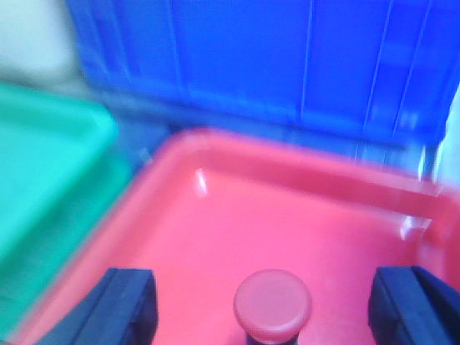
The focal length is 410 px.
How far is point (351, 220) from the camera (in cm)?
33.2
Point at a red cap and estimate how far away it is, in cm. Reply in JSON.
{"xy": [271, 300], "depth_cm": 19.6}
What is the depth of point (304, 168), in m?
0.339
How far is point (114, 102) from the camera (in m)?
0.457
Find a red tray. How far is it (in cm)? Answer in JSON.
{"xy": [225, 206], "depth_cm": 34.2}
